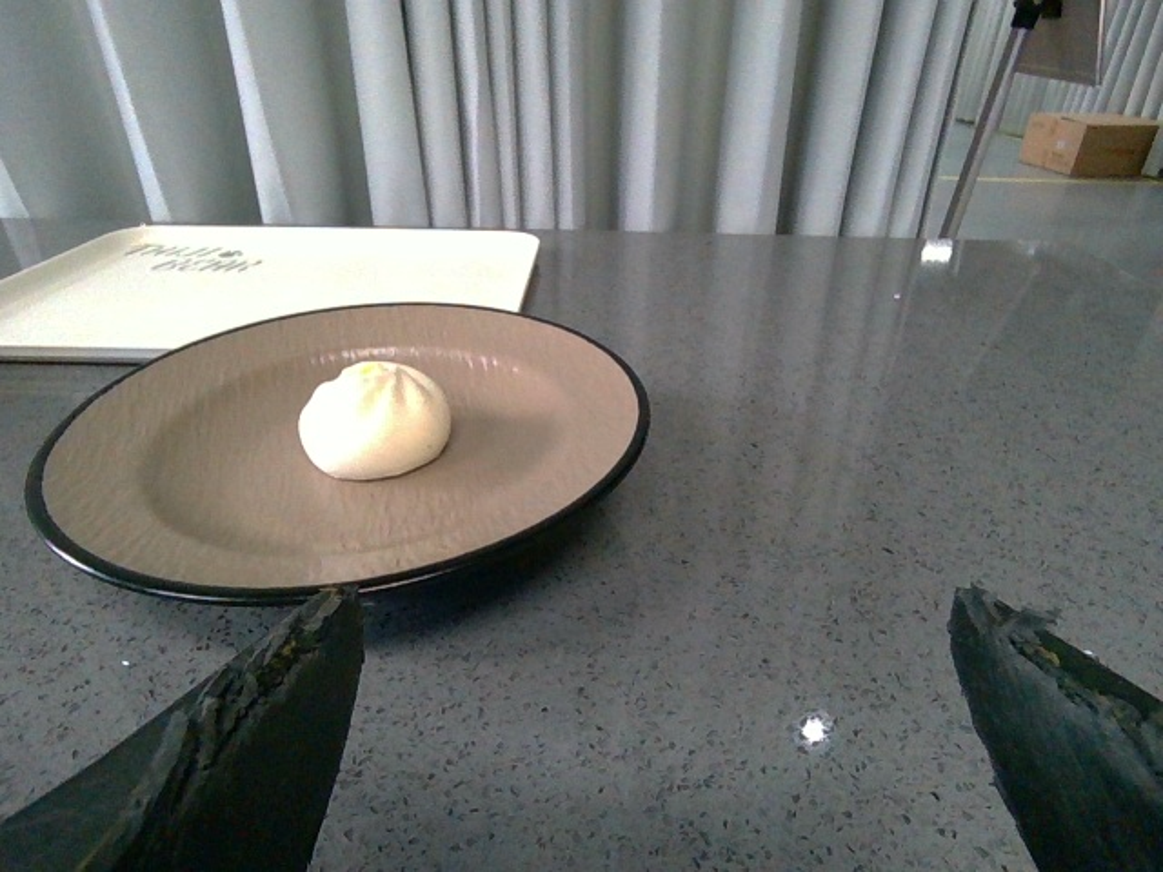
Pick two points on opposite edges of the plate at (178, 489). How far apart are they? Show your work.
Real span ~ 21.1 cm
Edge pixels: (26, 504), (646, 401)
Apparent span = sqrt((646 - 26)**2 + (504 - 401)**2) = 628 px
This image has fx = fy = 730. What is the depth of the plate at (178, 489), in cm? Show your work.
Distance from the camera = focal length * real span / apparent span = 730 * 21.1 / 628 = 24.5 cm
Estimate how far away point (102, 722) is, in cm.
21.2
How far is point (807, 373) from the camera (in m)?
0.427
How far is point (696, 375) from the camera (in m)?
0.422
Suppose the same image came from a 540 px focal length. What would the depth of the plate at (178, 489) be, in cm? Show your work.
Distance from the camera = focal length * real span / apparent span = 540 * 21.1 / 628 = 18.1 cm
